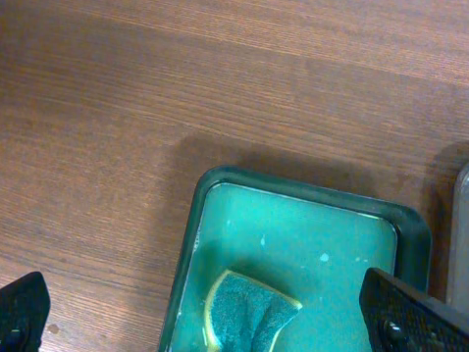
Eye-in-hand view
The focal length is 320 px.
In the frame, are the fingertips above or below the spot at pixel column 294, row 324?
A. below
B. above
B
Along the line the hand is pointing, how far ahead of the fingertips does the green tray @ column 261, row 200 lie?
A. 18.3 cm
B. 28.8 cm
A
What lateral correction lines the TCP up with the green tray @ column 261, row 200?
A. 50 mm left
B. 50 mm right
B
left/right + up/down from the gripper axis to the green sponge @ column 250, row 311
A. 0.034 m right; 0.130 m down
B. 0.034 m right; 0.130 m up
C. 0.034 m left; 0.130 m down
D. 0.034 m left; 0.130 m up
A
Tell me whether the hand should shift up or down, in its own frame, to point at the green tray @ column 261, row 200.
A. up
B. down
B
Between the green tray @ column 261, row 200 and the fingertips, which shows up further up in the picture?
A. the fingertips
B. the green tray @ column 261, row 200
B
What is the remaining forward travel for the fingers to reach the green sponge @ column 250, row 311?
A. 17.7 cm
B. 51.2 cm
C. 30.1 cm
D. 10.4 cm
D
